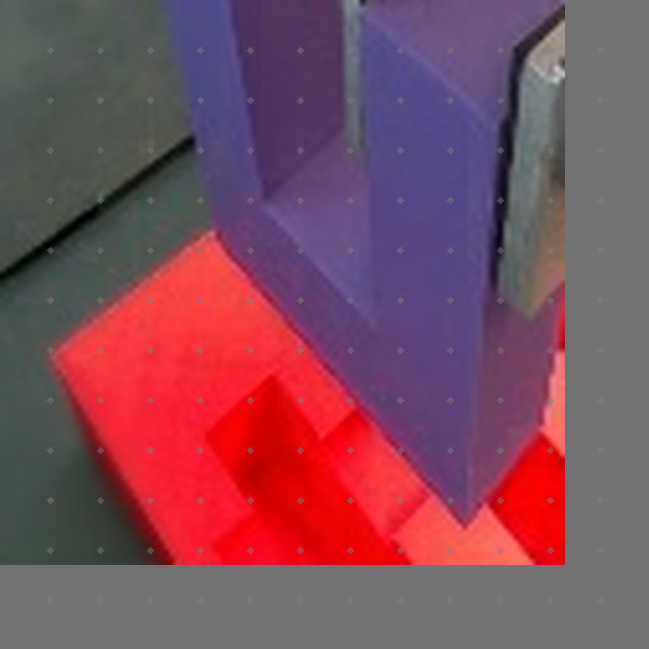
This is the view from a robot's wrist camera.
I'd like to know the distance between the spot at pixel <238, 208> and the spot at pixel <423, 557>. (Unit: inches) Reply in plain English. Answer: The distance of the spot at pixel <238, 208> from the spot at pixel <423, 557> is about 5 inches.
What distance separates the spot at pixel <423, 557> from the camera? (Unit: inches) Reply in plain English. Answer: Seen from the camera, the spot at pixel <423, 557> lies at a depth of 11 inches.
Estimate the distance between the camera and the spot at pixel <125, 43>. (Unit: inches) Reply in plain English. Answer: The distance from the camera to the spot at pixel <125, 43> comes out to 18 inches.
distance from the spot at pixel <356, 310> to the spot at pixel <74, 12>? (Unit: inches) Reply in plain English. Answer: Measured point to point, the spot at pixel <356, 310> and the spot at pixel <74, 12> are 12 inches apart.
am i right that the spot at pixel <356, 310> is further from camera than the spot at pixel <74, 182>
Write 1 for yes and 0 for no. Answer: 0
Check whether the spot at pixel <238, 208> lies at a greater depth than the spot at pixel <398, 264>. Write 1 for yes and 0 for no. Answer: 1
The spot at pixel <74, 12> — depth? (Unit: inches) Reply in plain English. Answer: Seen from the camera, the spot at pixel <74, 12> lies at a depth of 17 inches.
